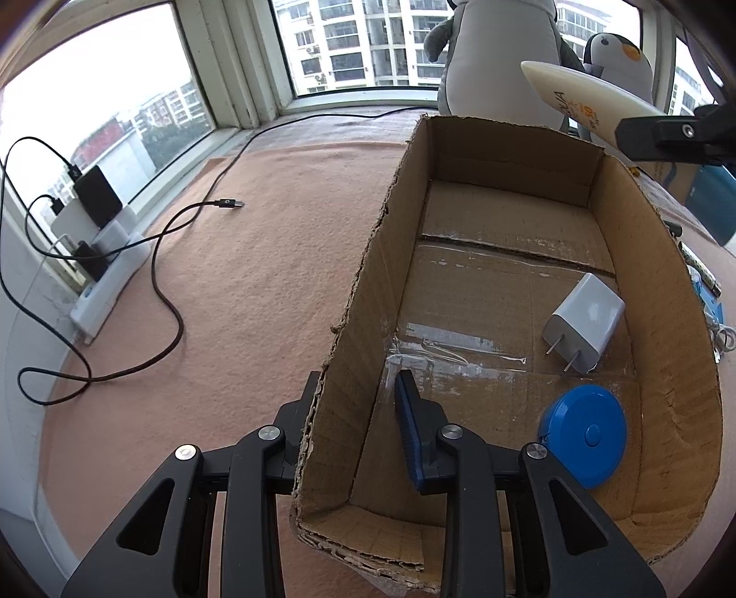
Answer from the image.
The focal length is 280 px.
Give the range difference of the spot at (261, 422) relative to the spot at (295, 406). Report lengths in millimetres.

44

At what distance from the camera does the spot at (394, 312) appear? Report lengths in millimetres.

146

Is the spot at (209, 319) at less than 91 mm from the camera?

no

